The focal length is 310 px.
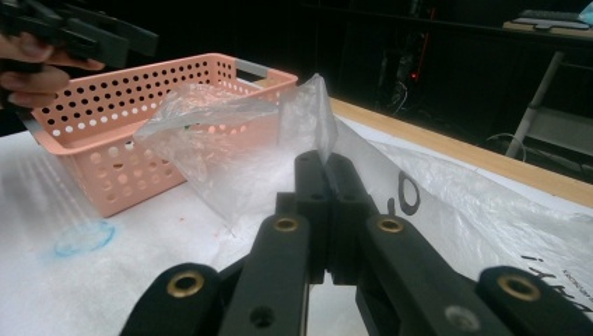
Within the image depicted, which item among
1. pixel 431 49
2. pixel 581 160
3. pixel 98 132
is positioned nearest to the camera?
pixel 98 132

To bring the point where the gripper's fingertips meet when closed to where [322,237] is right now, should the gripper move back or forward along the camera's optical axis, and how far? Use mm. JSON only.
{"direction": "back", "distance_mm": 31}

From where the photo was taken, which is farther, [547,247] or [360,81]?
[360,81]

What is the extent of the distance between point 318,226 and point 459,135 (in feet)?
6.263

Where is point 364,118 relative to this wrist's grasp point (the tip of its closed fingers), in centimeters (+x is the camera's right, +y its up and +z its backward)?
(11.3, 9.5, -43.0)

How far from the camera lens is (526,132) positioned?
139.7 centimetres

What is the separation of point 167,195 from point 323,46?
1389 millimetres

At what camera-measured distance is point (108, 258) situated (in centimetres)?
26.1

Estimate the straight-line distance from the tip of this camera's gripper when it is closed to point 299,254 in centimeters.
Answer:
5.3

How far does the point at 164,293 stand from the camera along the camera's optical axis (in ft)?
0.177

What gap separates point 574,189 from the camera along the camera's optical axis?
0.377 meters

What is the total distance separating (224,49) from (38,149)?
0.911 meters

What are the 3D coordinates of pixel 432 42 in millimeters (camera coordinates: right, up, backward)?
(796, 727, -1758)

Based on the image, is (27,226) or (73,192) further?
(73,192)

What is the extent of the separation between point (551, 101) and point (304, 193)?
168.1 cm

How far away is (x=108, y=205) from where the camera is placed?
296 millimetres

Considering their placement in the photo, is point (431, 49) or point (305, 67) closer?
point (305, 67)

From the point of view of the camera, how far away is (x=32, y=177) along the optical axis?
1.167 feet

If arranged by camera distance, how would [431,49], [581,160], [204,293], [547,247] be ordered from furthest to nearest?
[431,49] → [581,160] → [547,247] → [204,293]

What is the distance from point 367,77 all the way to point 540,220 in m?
1.477

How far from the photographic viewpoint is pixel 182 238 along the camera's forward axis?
28.1cm

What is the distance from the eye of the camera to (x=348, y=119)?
1.748 feet

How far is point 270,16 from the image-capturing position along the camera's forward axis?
4.327 ft

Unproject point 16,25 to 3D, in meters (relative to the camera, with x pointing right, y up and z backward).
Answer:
(-0.195, 0.099, -0.211)

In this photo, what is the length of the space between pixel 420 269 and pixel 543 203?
0.368 m

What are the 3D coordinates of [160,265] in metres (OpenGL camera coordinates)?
(-0.114, -0.082, -0.254)

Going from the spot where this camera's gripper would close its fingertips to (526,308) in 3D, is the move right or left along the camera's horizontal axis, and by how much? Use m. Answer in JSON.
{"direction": "right", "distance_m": 0.030}
